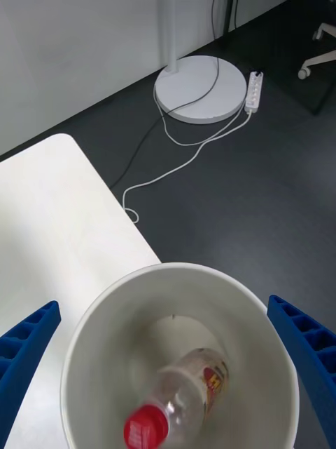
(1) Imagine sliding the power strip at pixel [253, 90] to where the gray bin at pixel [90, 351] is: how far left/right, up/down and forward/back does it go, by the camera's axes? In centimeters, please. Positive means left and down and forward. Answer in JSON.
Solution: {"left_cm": 62.3, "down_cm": 96.7, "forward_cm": -138.8}
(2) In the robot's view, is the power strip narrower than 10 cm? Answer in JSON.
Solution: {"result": true}
